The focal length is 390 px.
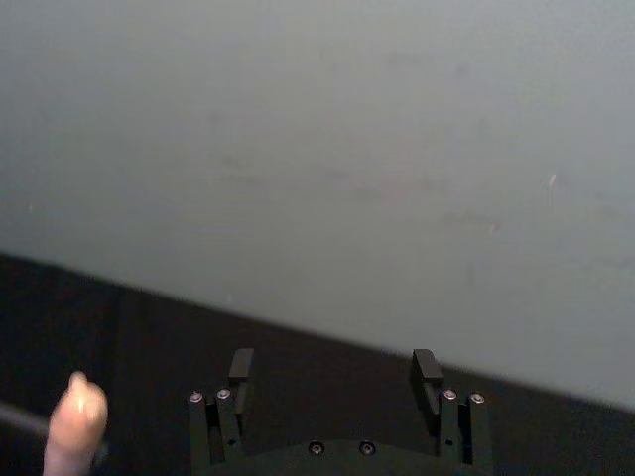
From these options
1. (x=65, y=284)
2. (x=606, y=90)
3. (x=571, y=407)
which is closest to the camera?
(x=606, y=90)

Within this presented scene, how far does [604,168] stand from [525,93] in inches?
3.52

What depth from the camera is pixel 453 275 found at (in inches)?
15.10

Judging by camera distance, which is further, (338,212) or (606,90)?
(338,212)

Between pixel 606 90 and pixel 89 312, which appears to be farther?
pixel 89 312

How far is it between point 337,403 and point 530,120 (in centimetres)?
29.6

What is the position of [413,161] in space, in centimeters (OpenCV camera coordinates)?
(8.9, -7.0, 35.5)

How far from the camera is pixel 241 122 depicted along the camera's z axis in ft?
1.27

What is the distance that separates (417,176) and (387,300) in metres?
0.14

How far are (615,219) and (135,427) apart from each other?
1.430 feet

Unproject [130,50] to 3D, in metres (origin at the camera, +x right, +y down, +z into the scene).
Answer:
(-0.187, -0.191, 0.392)

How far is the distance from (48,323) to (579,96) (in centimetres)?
54.9

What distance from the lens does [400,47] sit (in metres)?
0.33

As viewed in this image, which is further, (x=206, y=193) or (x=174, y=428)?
(x=206, y=193)

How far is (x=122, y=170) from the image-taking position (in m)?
0.45

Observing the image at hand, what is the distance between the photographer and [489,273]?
0.37m

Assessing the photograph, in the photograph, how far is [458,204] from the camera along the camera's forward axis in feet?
1.17

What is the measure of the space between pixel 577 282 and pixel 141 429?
0.40 m

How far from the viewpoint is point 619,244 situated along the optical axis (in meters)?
0.33

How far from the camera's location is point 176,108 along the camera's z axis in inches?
15.79

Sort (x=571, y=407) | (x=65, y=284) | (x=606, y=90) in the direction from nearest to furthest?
(x=606, y=90) < (x=571, y=407) < (x=65, y=284)

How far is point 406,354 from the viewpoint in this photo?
426 mm

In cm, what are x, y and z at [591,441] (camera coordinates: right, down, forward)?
(24.9, 18.4, 34.9)
